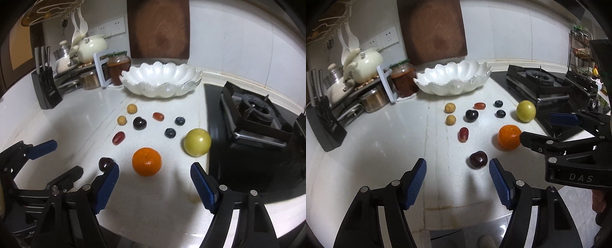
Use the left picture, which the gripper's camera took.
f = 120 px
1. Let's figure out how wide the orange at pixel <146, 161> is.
4 cm
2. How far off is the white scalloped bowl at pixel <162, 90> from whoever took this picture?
28 cm
